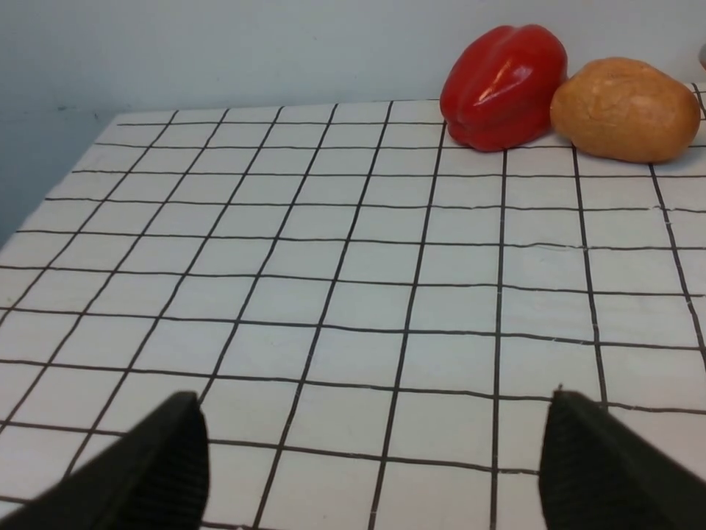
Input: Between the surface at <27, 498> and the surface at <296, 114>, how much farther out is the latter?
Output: How much farther the surface at <296, 114> is than the surface at <27, 498> from the camera: 0.26 m.
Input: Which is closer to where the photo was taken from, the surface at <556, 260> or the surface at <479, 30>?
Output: The surface at <556, 260> and the surface at <479, 30> differ in depth, and the closer of them is the surface at <556, 260>.
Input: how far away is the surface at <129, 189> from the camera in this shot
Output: The depth at the surface at <129, 189> is 0.47 m.
